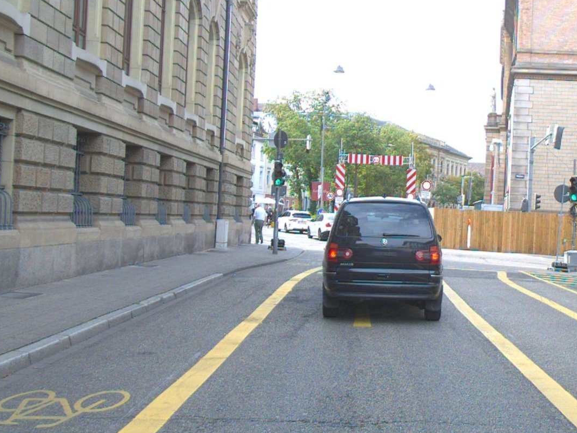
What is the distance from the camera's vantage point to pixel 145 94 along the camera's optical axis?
2152 cm

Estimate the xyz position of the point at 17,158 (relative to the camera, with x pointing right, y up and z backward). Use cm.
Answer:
(-419, 86, -1408)

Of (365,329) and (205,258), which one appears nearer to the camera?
(365,329)

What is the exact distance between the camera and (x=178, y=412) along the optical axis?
22.1ft

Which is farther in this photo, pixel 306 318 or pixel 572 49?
pixel 572 49

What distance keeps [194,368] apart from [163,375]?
0.51 meters

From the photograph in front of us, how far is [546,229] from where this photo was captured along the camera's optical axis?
141 ft

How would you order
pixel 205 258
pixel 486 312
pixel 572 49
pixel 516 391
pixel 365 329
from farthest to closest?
pixel 572 49 → pixel 205 258 → pixel 486 312 → pixel 365 329 → pixel 516 391

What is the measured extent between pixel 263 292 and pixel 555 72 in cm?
3570

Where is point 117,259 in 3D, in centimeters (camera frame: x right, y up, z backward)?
(-365, -88, -1919)

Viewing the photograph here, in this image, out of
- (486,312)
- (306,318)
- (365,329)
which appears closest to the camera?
(365,329)

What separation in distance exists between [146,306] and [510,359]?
20.0 feet

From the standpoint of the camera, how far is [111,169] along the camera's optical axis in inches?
735

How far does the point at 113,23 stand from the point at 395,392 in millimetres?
13124

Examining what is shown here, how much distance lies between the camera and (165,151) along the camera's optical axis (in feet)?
77.3

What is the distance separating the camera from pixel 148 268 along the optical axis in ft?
65.7

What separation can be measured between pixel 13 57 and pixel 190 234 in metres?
13.0

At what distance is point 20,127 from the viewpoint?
46.1 ft

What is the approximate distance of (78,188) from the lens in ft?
59.3

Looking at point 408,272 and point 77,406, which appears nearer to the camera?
point 77,406

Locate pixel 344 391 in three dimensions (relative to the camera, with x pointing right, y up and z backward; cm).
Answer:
(48, -143, -748)

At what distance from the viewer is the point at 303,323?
39.4 ft

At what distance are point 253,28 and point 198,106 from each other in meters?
8.59
